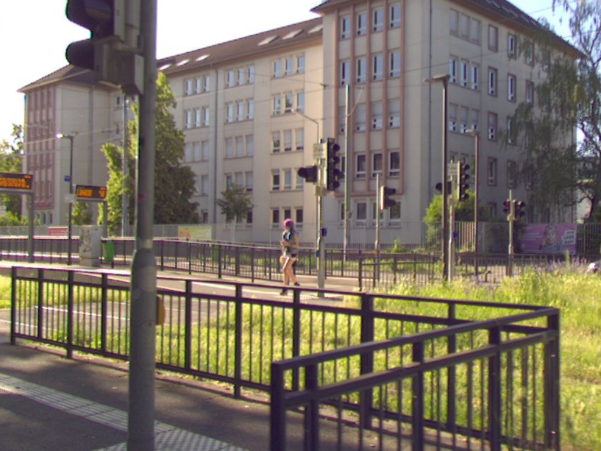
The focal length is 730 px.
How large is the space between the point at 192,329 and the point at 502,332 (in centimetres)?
414

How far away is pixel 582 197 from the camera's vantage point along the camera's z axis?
45.1 metres

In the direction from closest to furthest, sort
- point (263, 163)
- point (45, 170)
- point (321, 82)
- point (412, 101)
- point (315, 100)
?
point (412, 101)
point (321, 82)
point (315, 100)
point (263, 163)
point (45, 170)

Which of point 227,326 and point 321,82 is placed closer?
point 227,326

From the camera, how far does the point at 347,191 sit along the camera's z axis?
144 feet

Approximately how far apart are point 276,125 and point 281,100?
2121 millimetres

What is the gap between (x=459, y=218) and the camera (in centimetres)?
4193

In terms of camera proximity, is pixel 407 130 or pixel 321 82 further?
pixel 321 82

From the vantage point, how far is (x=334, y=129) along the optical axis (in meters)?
51.9

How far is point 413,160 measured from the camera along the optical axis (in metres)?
47.3

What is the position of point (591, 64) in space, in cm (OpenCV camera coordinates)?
(1788, -962, 4435)

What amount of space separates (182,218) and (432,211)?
27.1m

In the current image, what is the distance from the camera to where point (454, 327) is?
890 centimetres

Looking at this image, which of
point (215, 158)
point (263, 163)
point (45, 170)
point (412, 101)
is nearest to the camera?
point (412, 101)

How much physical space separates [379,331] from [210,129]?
6256 centimetres

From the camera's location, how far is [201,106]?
235 feet

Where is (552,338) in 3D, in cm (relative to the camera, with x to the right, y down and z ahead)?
(321, 139, 920)

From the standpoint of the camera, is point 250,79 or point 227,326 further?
point 250,79

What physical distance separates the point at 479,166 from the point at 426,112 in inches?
292

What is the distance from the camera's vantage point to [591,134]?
4325 centimetres

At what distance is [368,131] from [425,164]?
4895 millimetres

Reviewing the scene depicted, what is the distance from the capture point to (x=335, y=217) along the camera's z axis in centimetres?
5186

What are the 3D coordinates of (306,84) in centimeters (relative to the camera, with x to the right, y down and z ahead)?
(53, -1154, 6182)
